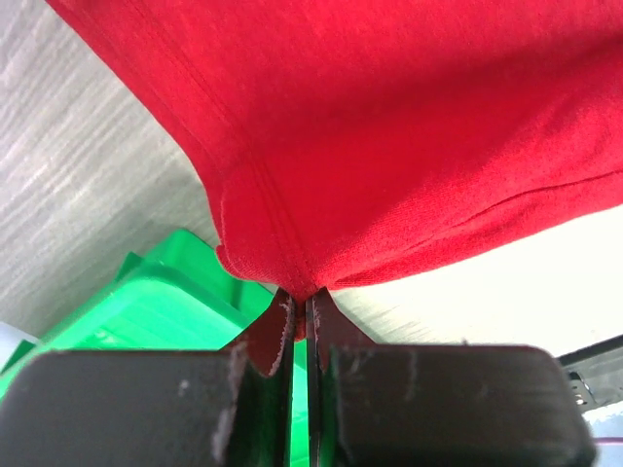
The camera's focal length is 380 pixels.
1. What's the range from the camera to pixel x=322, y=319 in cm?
9.7 centimetres
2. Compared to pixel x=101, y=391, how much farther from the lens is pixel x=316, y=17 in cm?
13.8 centimetres
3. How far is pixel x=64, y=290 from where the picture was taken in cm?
28.6 centimetres
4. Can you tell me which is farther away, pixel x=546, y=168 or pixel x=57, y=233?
pixel x=57, y=233
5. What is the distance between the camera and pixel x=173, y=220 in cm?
24.6 centimetres
